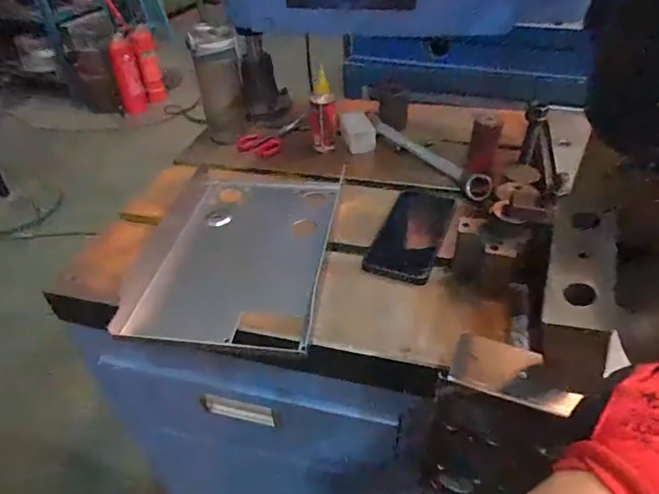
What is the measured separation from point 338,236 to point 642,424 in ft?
1.292

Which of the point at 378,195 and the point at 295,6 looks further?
the point at 295,6

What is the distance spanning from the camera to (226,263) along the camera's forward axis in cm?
64.7

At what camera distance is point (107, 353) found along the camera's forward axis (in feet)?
1.946

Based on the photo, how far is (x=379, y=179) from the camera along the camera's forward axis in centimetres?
72.4

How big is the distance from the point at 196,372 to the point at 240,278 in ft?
0.465

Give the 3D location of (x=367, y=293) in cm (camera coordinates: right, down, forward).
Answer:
(4.2, 5.1, 51.1)

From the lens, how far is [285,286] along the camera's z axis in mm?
696

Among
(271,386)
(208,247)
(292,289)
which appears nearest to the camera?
(271,386)

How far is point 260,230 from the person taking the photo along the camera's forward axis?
0.685 meters

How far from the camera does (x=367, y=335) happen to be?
47.2 centimetres

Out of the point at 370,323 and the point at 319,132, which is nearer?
the point at 370,323

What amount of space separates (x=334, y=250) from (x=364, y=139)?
0.261 m

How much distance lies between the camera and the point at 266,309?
0.671 m

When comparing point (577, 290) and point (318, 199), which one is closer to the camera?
point (577, 290)

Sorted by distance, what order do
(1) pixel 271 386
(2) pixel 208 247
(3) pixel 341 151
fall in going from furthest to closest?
1. (3) pixel 341 151
2. (2) pixel 208 247
3. (1) pixel 271 386

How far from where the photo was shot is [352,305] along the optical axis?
49.7cm

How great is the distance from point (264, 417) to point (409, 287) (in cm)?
24.9

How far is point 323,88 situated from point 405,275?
347mm

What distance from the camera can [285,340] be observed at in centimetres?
49.0

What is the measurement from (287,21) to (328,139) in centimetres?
20.3

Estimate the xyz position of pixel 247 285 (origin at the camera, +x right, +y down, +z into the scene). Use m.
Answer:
(-0.116, 0.054, 0.661)

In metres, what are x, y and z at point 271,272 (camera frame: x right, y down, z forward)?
(-0.085, 0.038, 0.687)
